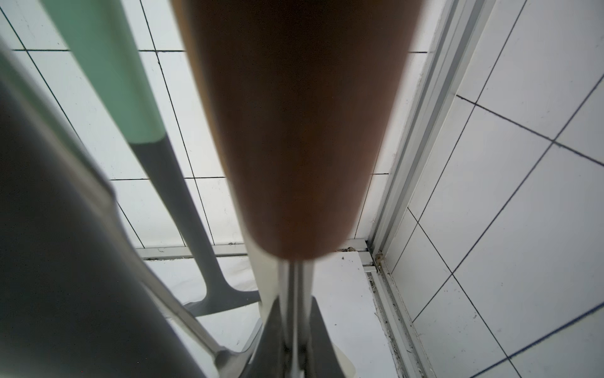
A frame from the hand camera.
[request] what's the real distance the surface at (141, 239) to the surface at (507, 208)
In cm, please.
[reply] 51.7cm.
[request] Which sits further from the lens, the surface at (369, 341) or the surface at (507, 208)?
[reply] The surface at (369, 341).
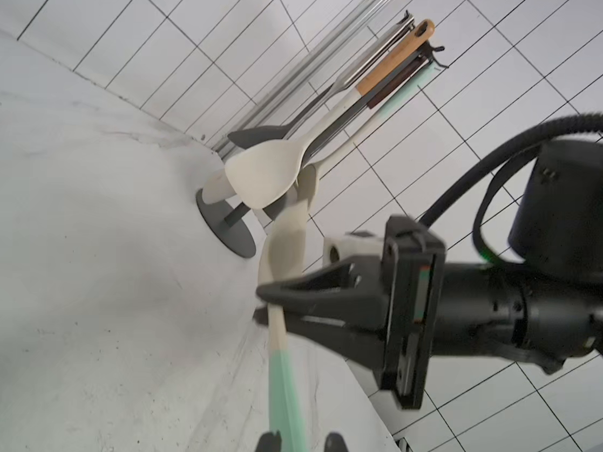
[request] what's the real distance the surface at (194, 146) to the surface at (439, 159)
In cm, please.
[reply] 49.8cm.
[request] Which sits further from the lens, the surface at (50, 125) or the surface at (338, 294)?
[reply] The surface at (50, 125).
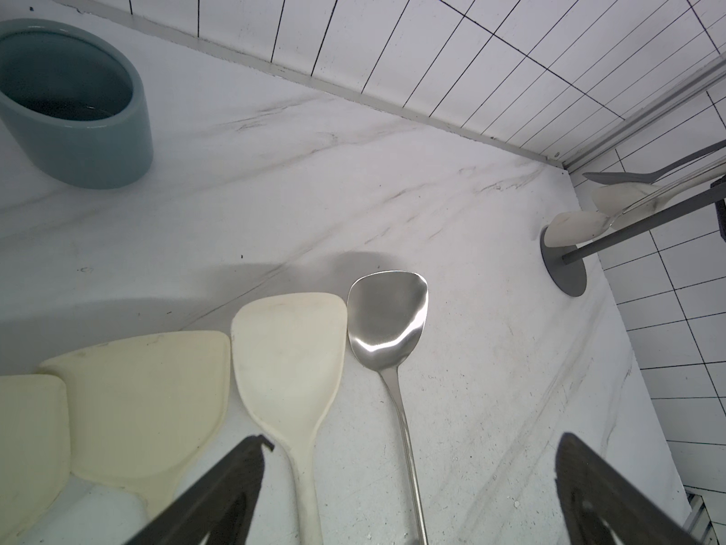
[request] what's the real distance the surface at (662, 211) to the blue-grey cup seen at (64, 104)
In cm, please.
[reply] 68.6cm.
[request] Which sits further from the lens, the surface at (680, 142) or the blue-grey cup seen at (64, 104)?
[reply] The surface at (680, 142).
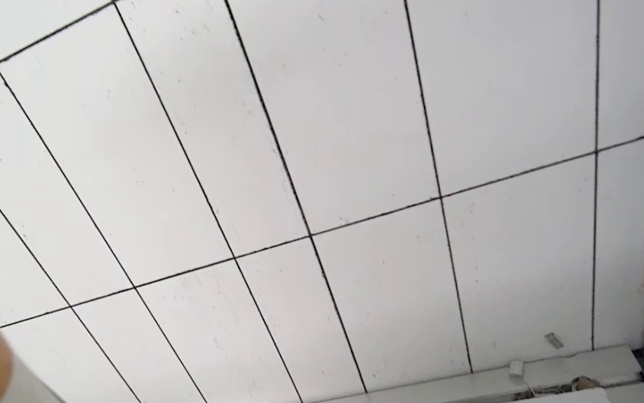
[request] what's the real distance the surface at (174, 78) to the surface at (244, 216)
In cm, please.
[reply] 8.8cm.
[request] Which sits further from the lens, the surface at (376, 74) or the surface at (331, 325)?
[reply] The surface at (331, 325).
